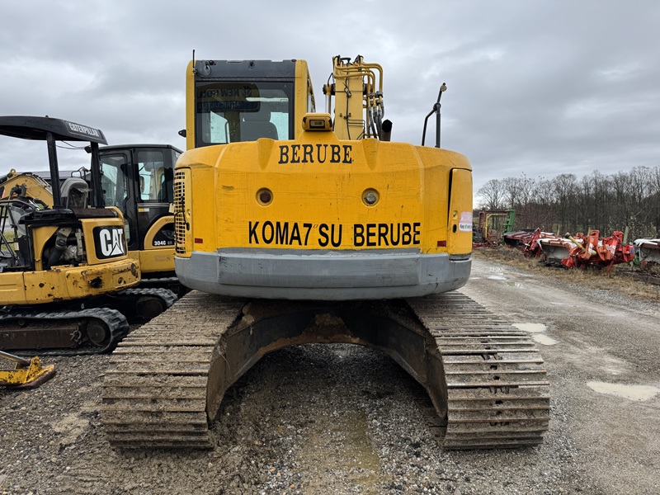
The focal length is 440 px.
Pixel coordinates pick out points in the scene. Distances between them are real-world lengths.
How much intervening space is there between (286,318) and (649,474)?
8.52ft

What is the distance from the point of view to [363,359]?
4551mm

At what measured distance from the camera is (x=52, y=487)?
96.1 inches

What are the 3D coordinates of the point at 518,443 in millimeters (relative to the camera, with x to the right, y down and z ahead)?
(1122, 1166, 2627)

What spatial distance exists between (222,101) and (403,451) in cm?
320

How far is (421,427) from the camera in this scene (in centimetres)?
304

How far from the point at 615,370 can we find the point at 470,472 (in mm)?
2839

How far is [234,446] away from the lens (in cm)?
276

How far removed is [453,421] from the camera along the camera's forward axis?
2482mm

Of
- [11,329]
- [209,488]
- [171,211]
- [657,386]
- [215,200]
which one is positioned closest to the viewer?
[209,488]

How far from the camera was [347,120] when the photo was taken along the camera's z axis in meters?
4.43

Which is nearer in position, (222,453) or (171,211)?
(222,453)

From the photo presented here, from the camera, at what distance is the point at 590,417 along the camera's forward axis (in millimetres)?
3355

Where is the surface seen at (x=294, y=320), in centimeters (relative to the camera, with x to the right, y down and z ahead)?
(-30, 62, 372)

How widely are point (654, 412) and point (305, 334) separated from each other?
2.83 m

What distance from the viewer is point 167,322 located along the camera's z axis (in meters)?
3.01

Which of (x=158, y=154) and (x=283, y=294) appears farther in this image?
(x=158, y=154)

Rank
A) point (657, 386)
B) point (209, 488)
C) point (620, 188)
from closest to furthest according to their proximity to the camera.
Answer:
point (209, 488), point (657, 386), point (620, 188)

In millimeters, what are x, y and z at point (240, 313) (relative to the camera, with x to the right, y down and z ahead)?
(-655, 480, 3230)

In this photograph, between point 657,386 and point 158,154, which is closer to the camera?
point 657,386

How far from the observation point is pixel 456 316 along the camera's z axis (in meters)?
3.22

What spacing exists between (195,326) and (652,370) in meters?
4.53

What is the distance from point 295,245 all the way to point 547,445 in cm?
207
